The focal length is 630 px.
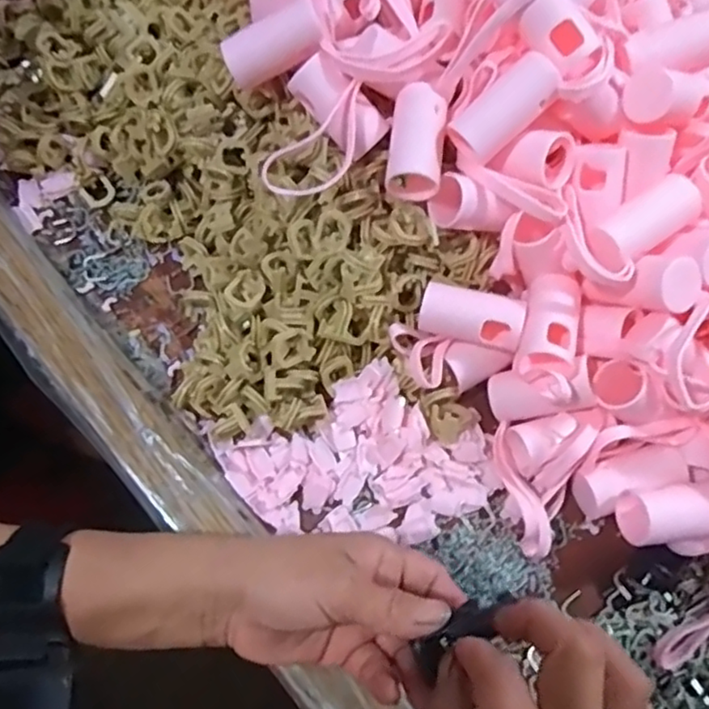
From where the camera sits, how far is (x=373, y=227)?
388 millimetres

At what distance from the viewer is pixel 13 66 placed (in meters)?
0.461

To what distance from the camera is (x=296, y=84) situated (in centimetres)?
37.8

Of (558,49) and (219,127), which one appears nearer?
(558,49)

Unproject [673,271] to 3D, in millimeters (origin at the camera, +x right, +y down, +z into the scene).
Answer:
(175, -45, 346)

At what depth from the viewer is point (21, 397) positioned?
61.6cm

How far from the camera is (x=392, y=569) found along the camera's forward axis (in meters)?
0.306

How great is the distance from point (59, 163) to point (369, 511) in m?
0.333

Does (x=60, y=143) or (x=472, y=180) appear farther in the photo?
(x=60, y=143)

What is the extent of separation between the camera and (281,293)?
1.343 ft

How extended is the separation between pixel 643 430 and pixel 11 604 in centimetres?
34.0

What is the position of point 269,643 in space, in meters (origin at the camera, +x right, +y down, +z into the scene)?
(-0.040, 0.135, 0.296)

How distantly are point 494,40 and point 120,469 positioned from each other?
34.0 cm

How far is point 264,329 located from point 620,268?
0.214 metres

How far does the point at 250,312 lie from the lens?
0.408 metres

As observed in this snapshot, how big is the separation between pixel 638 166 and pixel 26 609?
397 mm

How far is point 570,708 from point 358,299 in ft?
0.776

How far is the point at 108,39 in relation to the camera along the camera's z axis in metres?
0.453

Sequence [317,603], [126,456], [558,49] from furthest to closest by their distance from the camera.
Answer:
[126,456], [558,49], [317,603]

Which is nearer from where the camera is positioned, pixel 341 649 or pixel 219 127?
pixel 341 649

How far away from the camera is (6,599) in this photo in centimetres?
28.6

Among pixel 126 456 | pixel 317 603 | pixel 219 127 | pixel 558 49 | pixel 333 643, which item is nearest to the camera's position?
pixel 317 603

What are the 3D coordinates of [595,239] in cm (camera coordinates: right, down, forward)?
(13.6, -6.5, 35.6)
